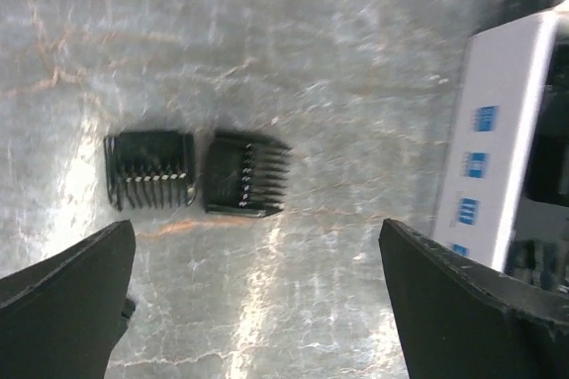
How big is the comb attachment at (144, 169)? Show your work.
Actual span ~ 4.8 cm
Opposite edges: (106, 172), (194, 167)
Span in the image = sqrt((194 - 106)**2 + (172 - 167)**2) = 88 px
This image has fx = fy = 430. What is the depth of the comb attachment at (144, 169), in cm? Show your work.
Distance from the camera = focal length * actual span / span in the image = 430 * 4.8 / 88 = 23.5 cm
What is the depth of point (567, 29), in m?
0.239
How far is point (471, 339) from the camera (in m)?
0.086
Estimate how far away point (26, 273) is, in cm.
9.8
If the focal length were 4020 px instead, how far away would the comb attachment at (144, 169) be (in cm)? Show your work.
Distance from the camera = focal length * actual span / span in the image = 4020 * 4.8 / 88 = 219.3 cm
